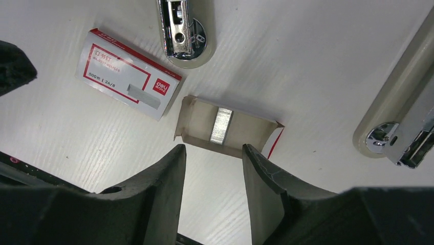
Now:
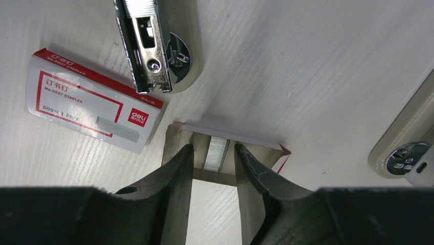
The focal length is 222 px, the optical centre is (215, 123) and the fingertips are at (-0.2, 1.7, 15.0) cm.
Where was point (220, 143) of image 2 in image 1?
[225, 117]
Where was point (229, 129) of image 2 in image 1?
[233, 103]
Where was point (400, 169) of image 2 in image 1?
[379, 147]
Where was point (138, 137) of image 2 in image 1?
[159, 104]
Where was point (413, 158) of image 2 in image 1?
[388, 136]
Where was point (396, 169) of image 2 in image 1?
[376, 147]
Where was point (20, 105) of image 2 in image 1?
[71, 71]
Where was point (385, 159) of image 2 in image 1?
[365, 138]
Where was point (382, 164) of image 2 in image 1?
[363, 143]
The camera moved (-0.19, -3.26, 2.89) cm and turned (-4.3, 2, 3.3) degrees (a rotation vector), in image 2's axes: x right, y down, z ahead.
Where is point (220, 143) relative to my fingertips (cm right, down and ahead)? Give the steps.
In image 1: (225, 117)
Lens distortion: small
With the camera's turn undone = (225, 117) rotated by (4.3, -2, -3.3) degrees = (216, 100)
Parallax in y = 100 − 143 = -43 px
Pixels from centre = 100 − 123 = -23 px
Depth = (focal length × move down − pixels from centre × move ahead) ÷ parallax = (222 × (-3.26) − (-23) × 2.89) ÷ (-43) = (-723.72 − (-66.47)) ÷ (-43) = -657.25 ÷ (-43) = 15.3 cm
Right of the camera = (x − centre x) × depth ÷ focal length = (220 − 215) × 15.3 ÷ 222 = 0.3 cm
Down from the camera = (y − centre y) × depth ÷ focal length = (143 − 123) × 15.3 ÷ 222 = 1.4 cm
From the fingertips = (right, down, depth) − fingertips = (0.3, 1.4, 15.3) − (-0.2, 1.7, 15.0) = (0.5, -0.3, 0.3) cm
Between the fingers? yes
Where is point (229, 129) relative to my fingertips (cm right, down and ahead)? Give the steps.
In image 1: (233, 103)
Lens distortion: small
With the camera's turn undone = (233, 103) rotated by (4.3, -2, -3.3) degrees = (224, 85)
Parallax in y = 85 − 129 = -44 px
Pixels from centre = 85 − 123 = -38 px
Depth = (focal length × move down − pixels from centre × move ahead) ÷ parallax = (222 × (-3.26) − (-38) × 2.89) ÷ (-44) = (-723.72 − (-109.82)) ÷ (-44) = -613.9 ÷ (-44) = 14.0 cm
Right of the camera = (x − centre x) × depth ÷ focal length = (229 − 215) × 14.0 ÷ 222 = 0.9 cm
Down from the camera = (y − centre y) × depth ÷ focal length = (129 − 123) × 14.0 ÷ 222 = 0.4 cm
From the fingertips = (right, down, depth) − fingertips = (0.9, 0.4, 14.0) − (-0.2, 1.7, 15.0) = (1.1, -1.3, -1.0) cm
Between the fingers? maybe
